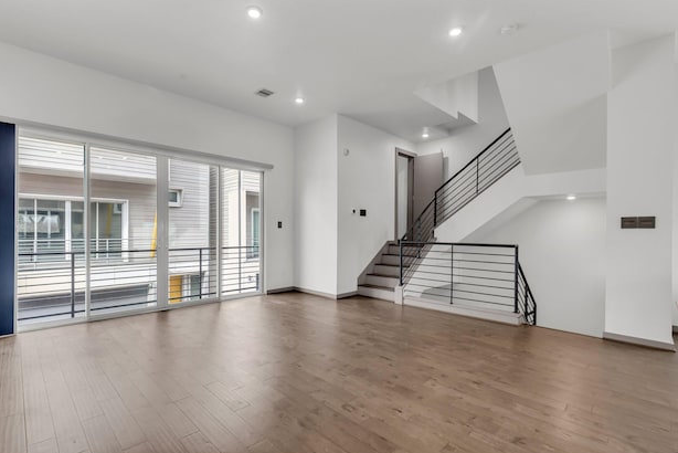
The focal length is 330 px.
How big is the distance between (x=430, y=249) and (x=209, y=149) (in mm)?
4371

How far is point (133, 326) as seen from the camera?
414 cm

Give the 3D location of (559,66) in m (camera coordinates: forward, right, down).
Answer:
(3.77, 2.50, -1.81)

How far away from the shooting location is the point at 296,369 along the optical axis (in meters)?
2.88

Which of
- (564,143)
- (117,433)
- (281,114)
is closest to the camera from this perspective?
(117,433)

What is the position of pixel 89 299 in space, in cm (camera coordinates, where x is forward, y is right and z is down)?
(432, -333, 98)

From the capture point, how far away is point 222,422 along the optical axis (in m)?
2.08

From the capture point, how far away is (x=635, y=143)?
11.8ft

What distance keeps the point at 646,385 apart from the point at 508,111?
3.29m

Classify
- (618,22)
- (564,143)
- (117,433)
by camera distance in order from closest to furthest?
(117,433), (618,22), (564,143)

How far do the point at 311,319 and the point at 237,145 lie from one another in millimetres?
3286

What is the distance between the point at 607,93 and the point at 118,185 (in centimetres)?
625

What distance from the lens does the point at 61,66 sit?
13.1 ft

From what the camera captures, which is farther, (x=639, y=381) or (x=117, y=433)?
(x=639, y=381)

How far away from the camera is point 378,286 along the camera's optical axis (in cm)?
614

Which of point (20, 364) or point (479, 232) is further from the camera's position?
point (479, 232)

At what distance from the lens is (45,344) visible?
137 inches

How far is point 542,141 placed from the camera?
179 inches

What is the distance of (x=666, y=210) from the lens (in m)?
3.43

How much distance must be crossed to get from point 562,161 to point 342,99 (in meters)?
3.31

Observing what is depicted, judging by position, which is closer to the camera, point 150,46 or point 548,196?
point 150,46

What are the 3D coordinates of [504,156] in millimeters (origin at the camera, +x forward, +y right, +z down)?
(6400, 3190, -1356)

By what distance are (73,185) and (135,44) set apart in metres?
2.01
